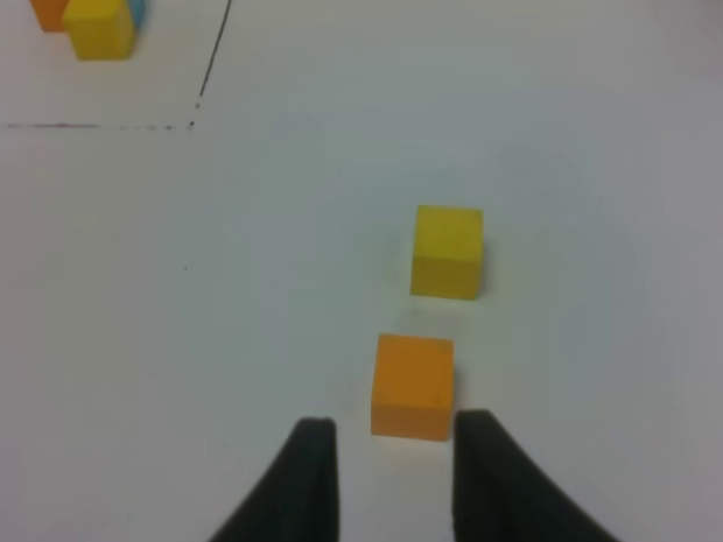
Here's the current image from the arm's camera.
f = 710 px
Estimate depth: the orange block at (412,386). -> 36.2 centimetres
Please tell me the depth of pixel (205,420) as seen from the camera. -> 39.1 centimetres
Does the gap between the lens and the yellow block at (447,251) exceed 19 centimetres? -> yes
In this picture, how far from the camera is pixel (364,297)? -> 44.2 centimetres
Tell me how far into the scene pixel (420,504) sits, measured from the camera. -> 36.1 centimetres
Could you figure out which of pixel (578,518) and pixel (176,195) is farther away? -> pixel (176,195)
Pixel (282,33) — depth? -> 61.8 centimetres
